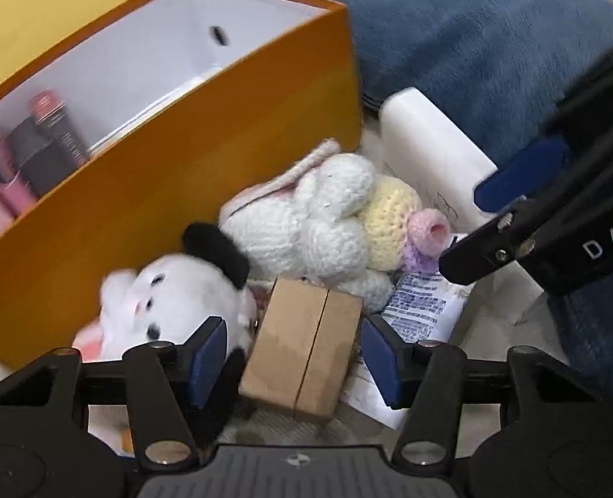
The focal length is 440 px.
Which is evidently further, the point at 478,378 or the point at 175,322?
the point at 175,322

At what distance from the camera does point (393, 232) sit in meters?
0.211

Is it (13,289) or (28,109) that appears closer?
(13,289)

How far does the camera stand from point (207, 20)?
32.7 centimetres

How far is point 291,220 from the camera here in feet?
0.731

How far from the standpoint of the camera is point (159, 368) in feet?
0.293

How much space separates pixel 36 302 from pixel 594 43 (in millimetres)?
331

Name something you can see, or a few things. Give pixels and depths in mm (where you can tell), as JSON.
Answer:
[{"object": "crocheted rabbit", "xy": [342, 212], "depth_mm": 209}, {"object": "white plush dog", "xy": [172, 299], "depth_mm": 183}, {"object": "brown cardboard box", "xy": [304, 346]}, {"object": "printed leaflet", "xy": [417, 305]}, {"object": "orange box", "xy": [155, 206]}, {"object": "white flat box", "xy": [434, 154], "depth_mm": 223}]

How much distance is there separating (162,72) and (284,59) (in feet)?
0.570

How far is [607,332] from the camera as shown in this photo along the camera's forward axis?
6.67 inches

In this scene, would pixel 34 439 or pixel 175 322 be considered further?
pixel 175 322

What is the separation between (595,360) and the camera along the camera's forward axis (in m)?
0.174

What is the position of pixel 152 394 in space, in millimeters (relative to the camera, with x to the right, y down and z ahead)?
(-30, 29, 79)

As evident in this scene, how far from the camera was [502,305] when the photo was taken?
216mm

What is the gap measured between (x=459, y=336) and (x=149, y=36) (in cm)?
32.2

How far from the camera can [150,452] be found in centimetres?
6.1

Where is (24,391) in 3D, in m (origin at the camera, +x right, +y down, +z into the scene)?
(-0.057, 0.030, 0.072)

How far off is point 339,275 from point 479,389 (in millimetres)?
117
